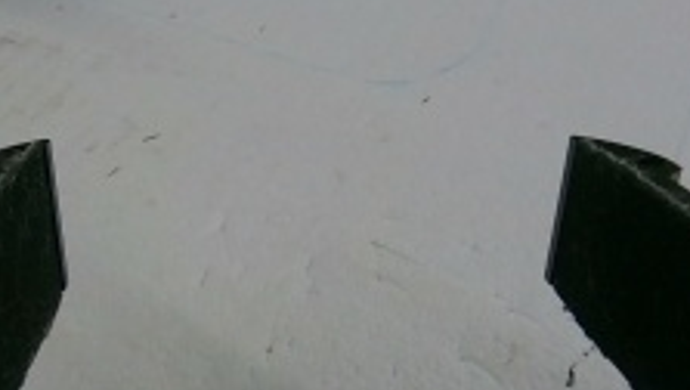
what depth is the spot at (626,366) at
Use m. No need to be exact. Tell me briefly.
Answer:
The spot at (626,366) has a depth from the camera of 0.10 m.
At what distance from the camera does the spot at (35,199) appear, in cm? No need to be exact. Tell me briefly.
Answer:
In this image, the depth of the spot at (35,199) is roughly 10 cm.
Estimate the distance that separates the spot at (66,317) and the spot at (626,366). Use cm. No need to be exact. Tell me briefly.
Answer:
Measured in 3D, the distance from the spot at (66,317) to the spot at (626,366) is 13 cm.
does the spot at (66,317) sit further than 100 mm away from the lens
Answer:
Yes.
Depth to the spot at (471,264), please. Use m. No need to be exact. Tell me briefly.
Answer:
The camera is separated from the spot at (471,264) by 0.18 m.
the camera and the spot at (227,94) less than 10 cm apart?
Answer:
No.
